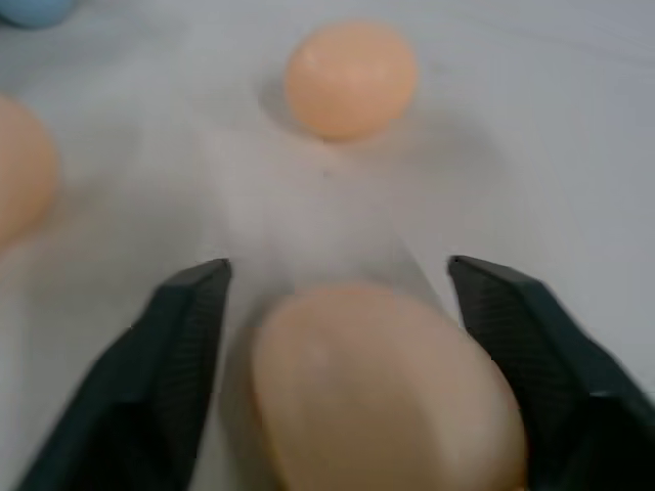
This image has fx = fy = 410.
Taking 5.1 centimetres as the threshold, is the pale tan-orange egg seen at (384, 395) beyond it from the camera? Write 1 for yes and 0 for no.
1
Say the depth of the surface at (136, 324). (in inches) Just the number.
2.6
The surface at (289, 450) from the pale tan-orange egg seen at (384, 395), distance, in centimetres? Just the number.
1.8
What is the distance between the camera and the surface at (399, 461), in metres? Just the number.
0.060
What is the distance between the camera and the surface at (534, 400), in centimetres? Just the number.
6.5
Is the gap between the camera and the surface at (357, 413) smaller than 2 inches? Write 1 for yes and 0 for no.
0
